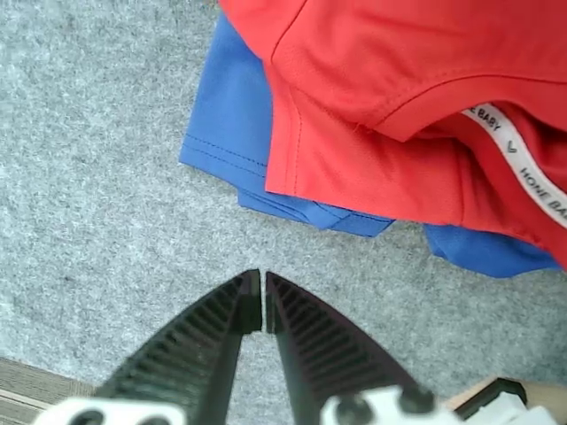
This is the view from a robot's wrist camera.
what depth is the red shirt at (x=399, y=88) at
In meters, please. Somewhere near 0.162 m.
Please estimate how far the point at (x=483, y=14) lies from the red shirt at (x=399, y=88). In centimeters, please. They're about 3.9 cm apart.
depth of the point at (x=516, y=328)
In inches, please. The depth is 9.0 in.
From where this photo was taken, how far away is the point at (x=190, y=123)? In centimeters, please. The point at (x=190, y=123) sits about 22.3 cm away.
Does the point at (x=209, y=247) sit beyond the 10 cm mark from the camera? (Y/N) Y
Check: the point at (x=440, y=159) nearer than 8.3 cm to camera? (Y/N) N
